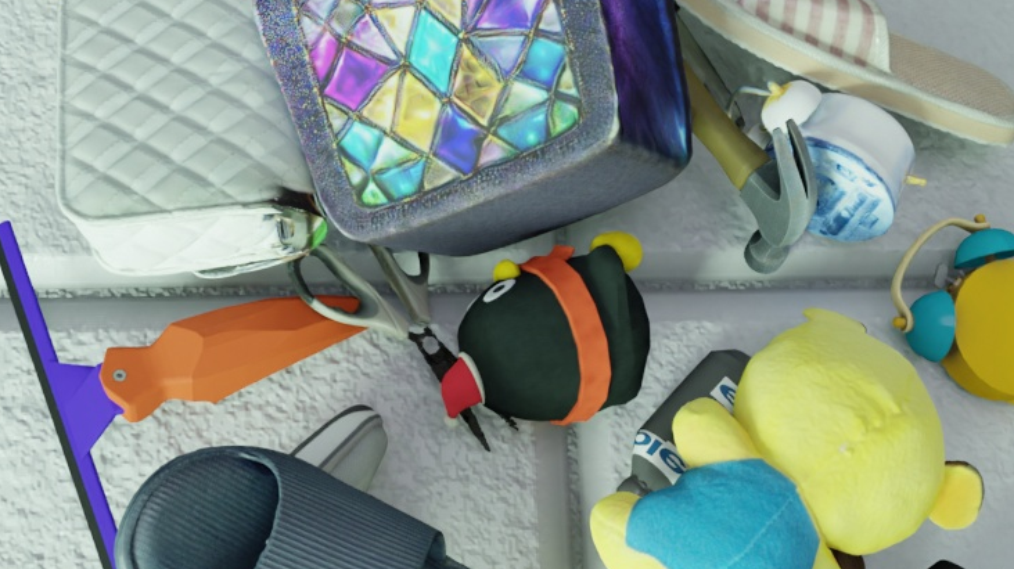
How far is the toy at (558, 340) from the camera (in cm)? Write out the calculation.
Edge pixels: (457, 330), (650, 330)
Physical size across the view ≈ 10.8 cm
Size in pixels = 650 - 457 = 193 px
Focal length ≈ 1270 px
Depth = focal length · physical size / size in pixels = 1270 · 10.8 / 193 = 71.1 cm
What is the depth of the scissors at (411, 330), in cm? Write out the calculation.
Edge pixels: (289, 275), (485, 436)
Physical size across the view ≈ 14.7 cm
Size in pixels = √((485 - 289)² + (436 - 275)²) = 254 px
Depth = focal length · physical size / size in pixels = 1270 · 14.7 / 254 = 73.5 cm
